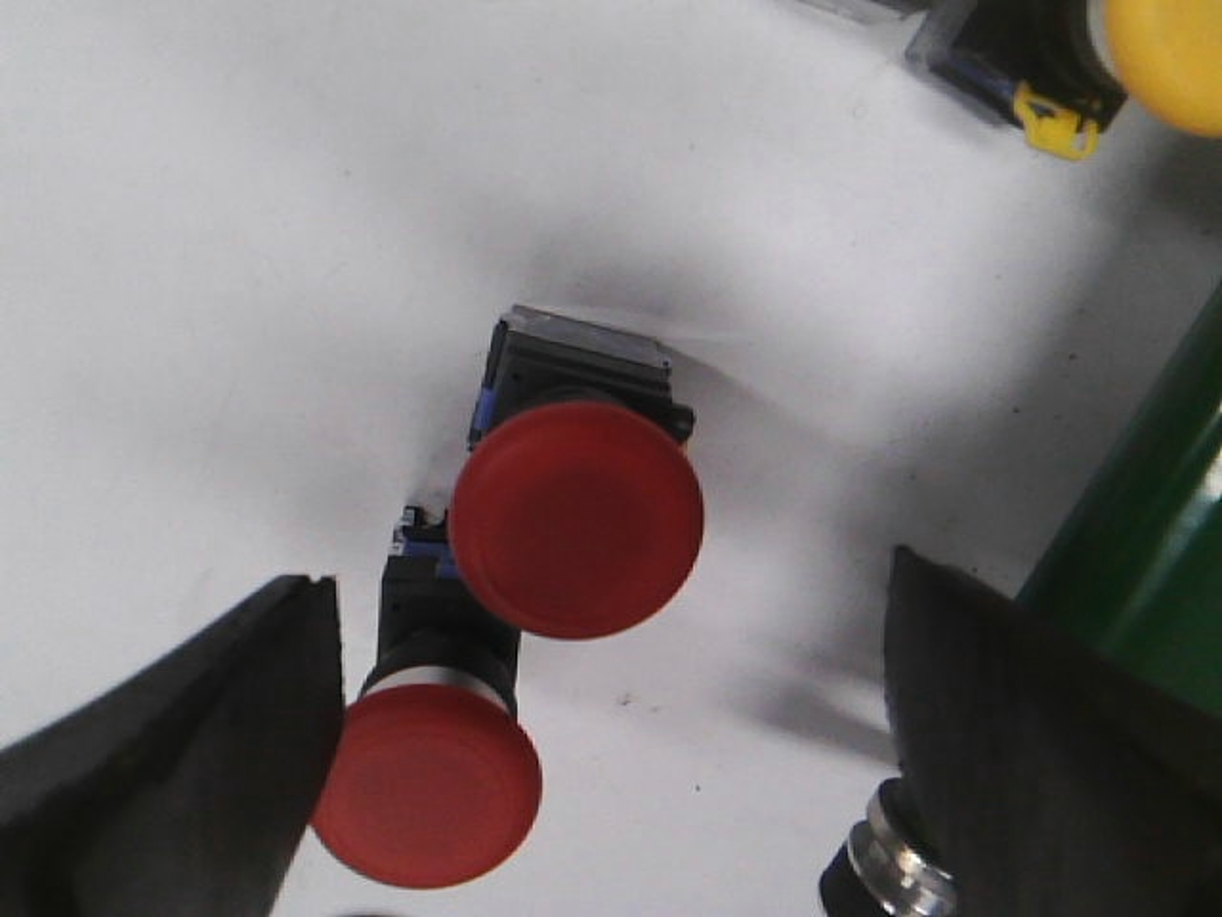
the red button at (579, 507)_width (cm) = 3.8
